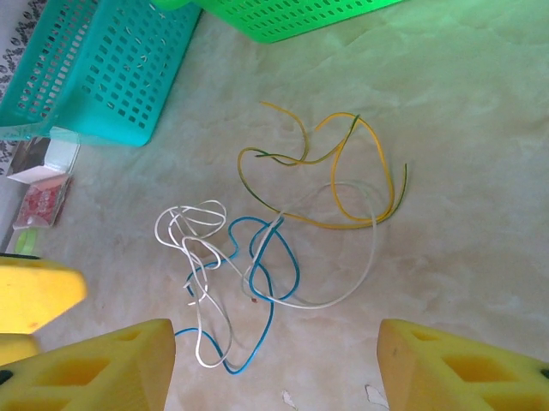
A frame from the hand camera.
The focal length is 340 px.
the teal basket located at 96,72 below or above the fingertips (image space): above
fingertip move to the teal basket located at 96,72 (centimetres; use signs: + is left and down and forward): (16.4, -5.2, 26.5)
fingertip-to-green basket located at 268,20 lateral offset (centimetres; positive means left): 0.5
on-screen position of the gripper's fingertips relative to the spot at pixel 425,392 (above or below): above
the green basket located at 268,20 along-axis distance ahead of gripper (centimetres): 23.2
